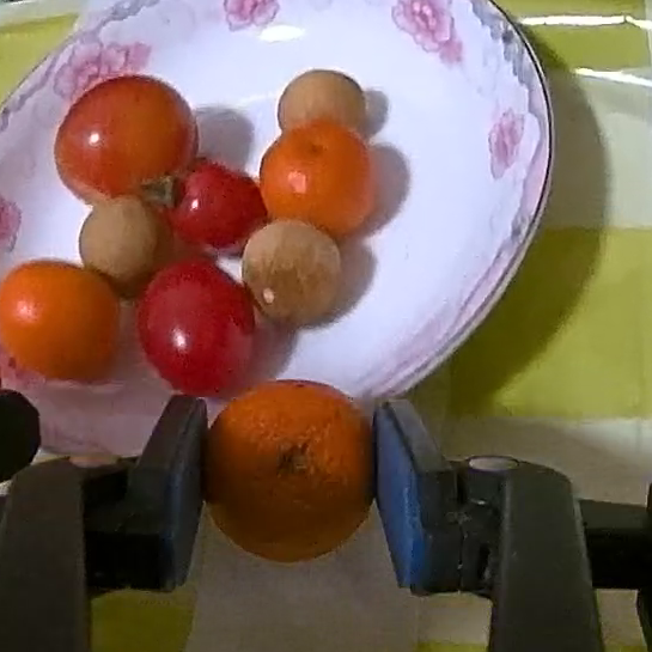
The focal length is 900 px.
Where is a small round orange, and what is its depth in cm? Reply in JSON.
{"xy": [292, 465], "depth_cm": 13.0}
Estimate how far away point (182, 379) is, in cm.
22.1
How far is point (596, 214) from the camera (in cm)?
23.6
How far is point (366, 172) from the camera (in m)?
0.242
